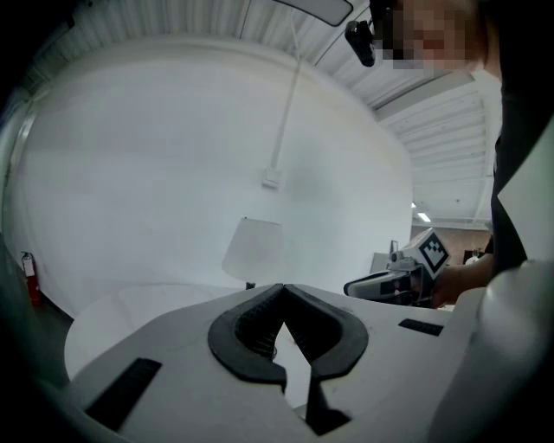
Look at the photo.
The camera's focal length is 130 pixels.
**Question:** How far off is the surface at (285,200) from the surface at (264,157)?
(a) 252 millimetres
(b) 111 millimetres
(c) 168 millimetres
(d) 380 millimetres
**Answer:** (a)

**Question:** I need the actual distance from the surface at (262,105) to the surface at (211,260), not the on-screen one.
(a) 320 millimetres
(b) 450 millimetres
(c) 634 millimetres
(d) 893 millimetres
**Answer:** (d)

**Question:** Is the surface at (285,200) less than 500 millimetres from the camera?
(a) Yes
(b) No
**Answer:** (b)

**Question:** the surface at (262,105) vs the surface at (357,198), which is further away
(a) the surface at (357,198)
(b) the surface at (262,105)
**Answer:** (a)

